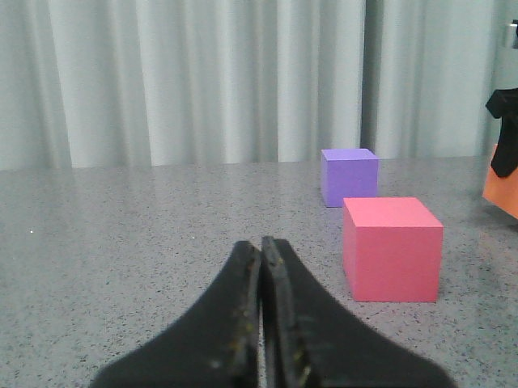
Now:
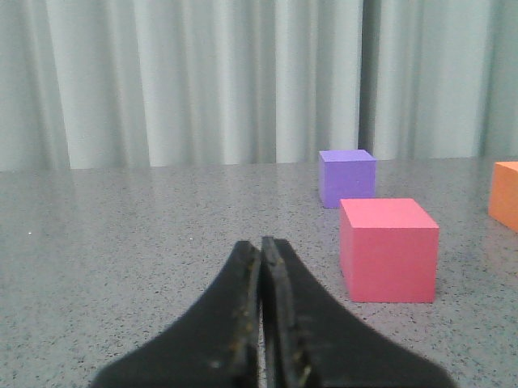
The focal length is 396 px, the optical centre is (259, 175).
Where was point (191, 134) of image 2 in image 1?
[192, 133]
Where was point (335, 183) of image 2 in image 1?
[337, 182]
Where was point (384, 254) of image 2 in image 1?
[388, 253]
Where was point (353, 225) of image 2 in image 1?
[356, 224]
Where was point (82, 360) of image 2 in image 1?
[85, 360]
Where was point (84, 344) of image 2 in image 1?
[86, 343]
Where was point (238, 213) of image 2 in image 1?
[240, 212]
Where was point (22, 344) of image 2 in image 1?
[24, 343]
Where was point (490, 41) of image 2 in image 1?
[493, 40]
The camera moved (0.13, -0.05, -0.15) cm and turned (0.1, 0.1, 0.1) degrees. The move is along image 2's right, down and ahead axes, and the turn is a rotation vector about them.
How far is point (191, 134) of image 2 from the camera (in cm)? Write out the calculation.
Match in image 1: (192, 133)
Lens distortion: small
With the camera's turn undone = (192, 133) rotated by (-0.1, -0.1, -0.1) degrees = (191, 134)
Disparity in x = 191 - 191 = 0 px, too small to triangulate
Depth ~ 74.1 cm
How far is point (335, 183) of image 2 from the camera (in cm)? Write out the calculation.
Match in image 1: (337, 182)
Lens distortion: small
With the camera's turn undone = (337, 182) rotated by (-0.1, -0.1, -0.1) degrees = (336, 183)
Disparity in x = 336 - 335 = 1 px, too small to triangulate
Depth ~ 48.1 cm
